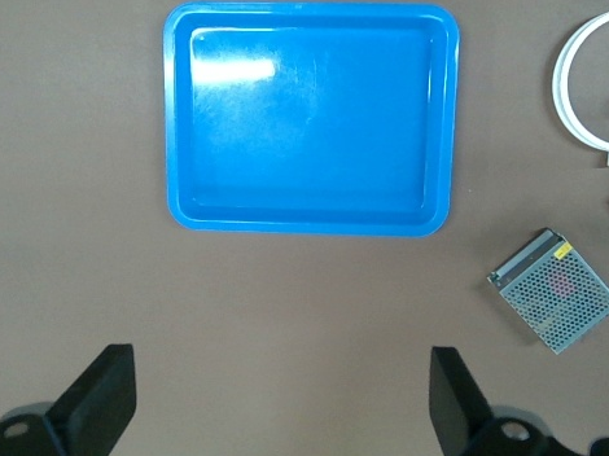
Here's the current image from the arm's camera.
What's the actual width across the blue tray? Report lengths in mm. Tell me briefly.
329 mm, roughly.
